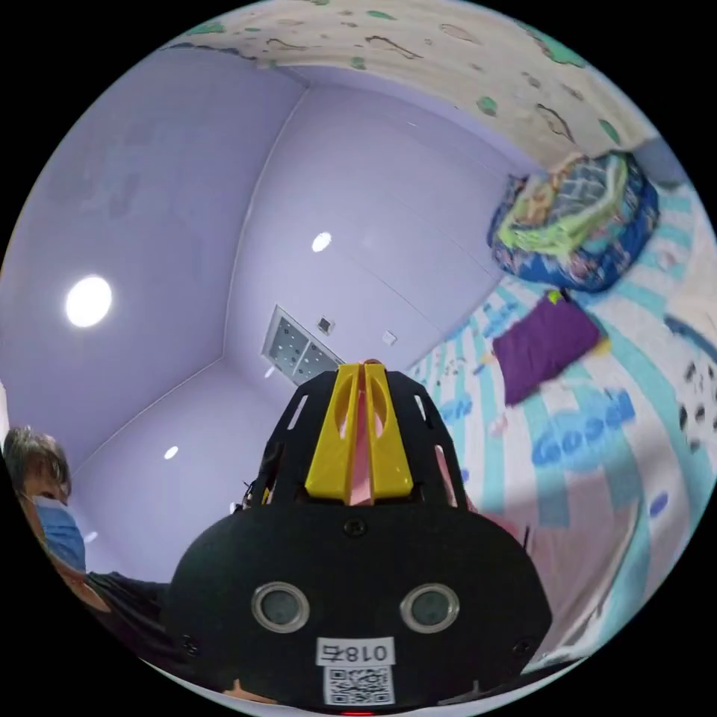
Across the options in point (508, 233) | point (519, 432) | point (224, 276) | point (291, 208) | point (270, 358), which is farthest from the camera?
point (270, 358)

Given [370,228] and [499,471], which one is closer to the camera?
[499,471]

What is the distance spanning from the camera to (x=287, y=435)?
0.245 ft

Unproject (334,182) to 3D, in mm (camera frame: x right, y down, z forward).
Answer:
(-178, -1209, 1081)

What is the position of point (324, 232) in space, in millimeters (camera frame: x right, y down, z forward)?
(-257, -934, 1303)

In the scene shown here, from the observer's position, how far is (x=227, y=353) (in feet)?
9.091

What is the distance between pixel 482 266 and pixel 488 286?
0.124m

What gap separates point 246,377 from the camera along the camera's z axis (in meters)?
2.841

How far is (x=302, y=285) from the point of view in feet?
5.296

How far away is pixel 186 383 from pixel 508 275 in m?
3.609

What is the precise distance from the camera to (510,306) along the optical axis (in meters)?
0.765

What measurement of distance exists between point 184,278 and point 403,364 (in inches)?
82.21

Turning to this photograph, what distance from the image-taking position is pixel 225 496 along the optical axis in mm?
1791

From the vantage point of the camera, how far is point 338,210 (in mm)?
1183

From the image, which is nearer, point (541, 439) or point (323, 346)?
point (541, 439)

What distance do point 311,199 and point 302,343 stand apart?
125.0 centimetres

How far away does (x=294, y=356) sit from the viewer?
6.923ft

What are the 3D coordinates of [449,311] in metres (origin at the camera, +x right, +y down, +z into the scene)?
(0.562, -0.341, 1.249)

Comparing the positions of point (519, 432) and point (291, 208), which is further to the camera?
point (291, 208)

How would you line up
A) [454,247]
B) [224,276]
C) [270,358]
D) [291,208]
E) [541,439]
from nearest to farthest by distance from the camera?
1. [541,439]
2. [454,247]
3. [291,208]
4. [224,276]
5. [270,358]

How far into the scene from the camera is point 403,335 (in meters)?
1.477

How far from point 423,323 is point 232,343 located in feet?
8.126

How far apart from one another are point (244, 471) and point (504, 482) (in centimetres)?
266.0
